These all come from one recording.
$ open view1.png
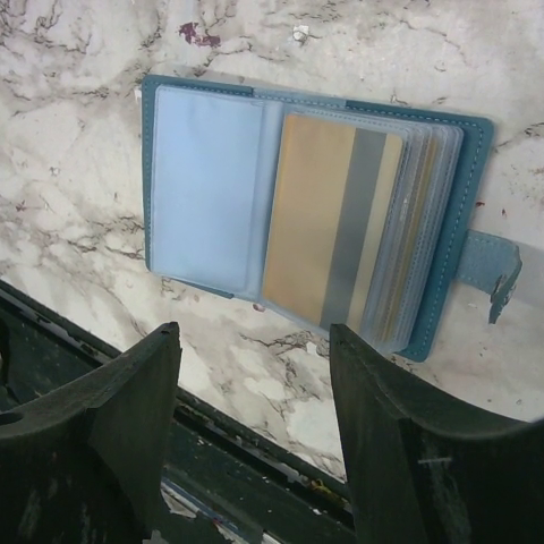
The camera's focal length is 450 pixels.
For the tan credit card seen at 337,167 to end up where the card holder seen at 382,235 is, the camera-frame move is 1.7 cm to the right, 2.7 cm down and 0.3 cm back.
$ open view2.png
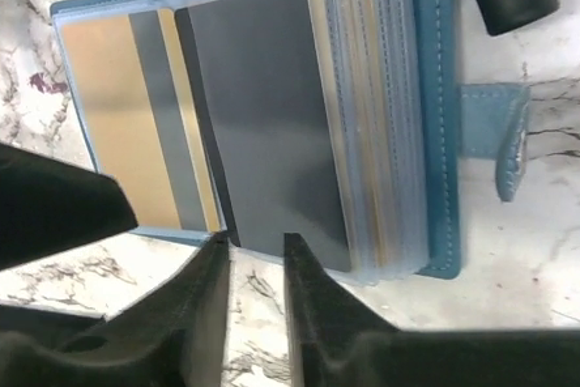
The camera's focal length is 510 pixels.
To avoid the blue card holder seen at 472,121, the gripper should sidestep left.
